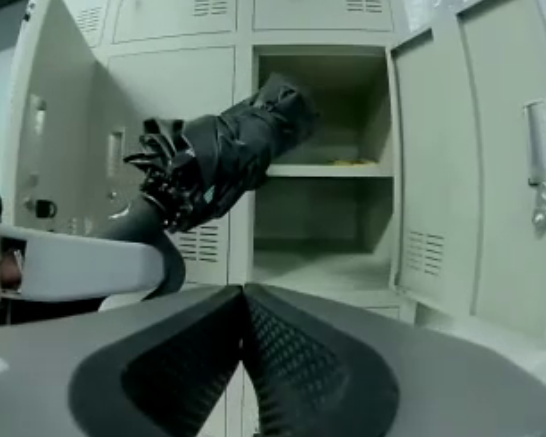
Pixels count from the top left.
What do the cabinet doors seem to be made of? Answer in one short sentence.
They seem to be made of painted metal.
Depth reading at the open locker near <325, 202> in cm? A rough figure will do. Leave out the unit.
83
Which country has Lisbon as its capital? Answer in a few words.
Portugal
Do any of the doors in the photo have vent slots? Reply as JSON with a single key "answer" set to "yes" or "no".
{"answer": "yes"}
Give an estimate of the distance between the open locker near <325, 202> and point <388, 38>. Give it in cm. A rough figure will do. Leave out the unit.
51
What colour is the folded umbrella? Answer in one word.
Black
